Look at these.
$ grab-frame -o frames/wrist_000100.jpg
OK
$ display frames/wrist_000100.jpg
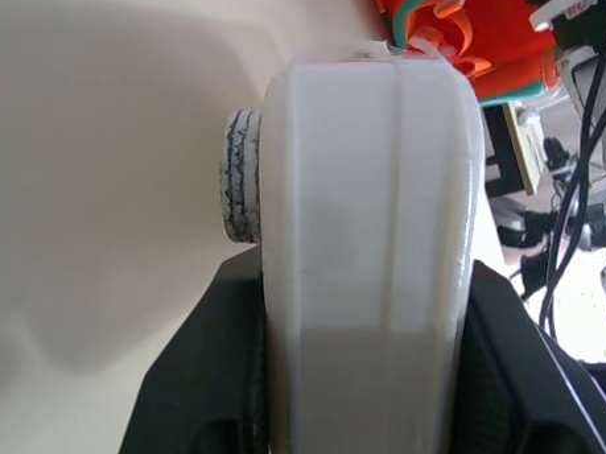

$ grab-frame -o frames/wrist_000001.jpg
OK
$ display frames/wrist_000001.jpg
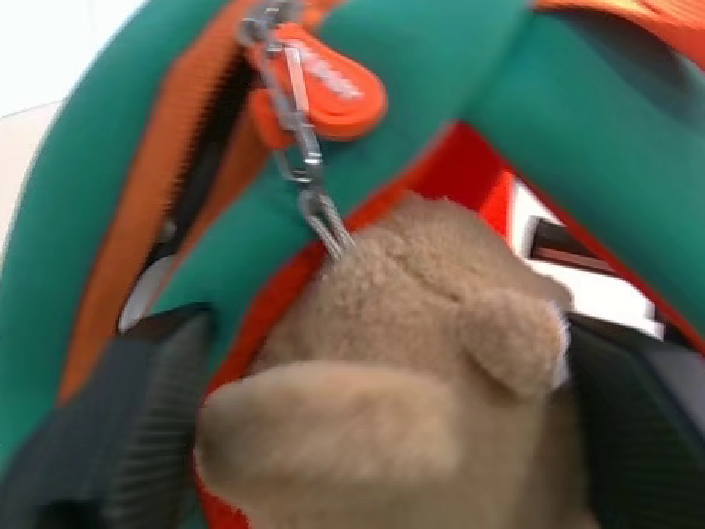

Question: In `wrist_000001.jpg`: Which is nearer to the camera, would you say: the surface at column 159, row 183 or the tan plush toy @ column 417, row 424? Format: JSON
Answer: {"result": "tan plush toy @ column 417, row 424"}

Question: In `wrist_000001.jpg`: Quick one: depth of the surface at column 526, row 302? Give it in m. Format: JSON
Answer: {"result_m": 0.086}

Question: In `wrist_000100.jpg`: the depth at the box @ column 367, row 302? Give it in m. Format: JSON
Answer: {"result_m": 0.062}

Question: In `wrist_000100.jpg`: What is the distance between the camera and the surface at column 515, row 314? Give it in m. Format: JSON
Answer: {"result_m": 0.068}

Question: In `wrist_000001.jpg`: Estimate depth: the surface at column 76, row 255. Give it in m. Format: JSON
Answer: {"result_m": 0.125}

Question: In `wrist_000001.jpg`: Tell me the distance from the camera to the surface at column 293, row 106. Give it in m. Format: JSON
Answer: {"result_m": 0.092}

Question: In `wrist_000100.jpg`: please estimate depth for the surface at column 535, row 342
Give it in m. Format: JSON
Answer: {"result_m": 0.063}

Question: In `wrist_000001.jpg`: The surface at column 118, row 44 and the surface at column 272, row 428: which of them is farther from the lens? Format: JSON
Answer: {"result": "surface at column 118, row 44"}

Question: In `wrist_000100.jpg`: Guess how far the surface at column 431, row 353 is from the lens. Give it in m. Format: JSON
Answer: {"result_m": 0.064}

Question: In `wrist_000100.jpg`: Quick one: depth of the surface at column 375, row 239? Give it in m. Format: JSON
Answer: {"result_m": 0.061}

